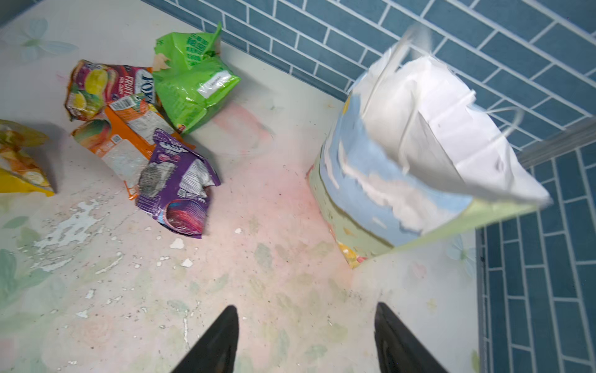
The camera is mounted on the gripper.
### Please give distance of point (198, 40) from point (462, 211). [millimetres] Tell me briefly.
The distance from point (198, 40) to point (462, 211) is 512 millimeters.

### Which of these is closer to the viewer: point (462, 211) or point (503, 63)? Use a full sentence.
Comparing point (462, 211) with point (503, 63), the nearer to the camera is point (462, 211).

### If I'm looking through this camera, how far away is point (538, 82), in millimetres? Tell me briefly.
By my estimate, point (538, 82) is 404 millimeters from the camera.

